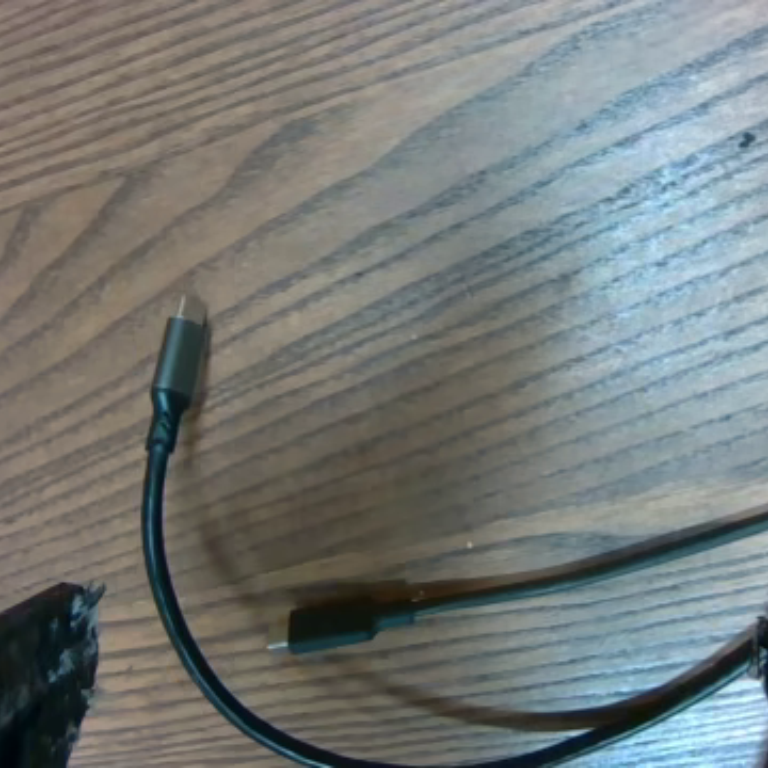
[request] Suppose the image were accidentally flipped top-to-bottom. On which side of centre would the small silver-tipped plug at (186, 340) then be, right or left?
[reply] Left.
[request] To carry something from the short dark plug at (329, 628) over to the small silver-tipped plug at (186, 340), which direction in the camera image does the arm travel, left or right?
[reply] Left.
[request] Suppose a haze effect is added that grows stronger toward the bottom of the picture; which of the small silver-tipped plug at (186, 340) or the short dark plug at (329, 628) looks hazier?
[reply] The short dark plug.
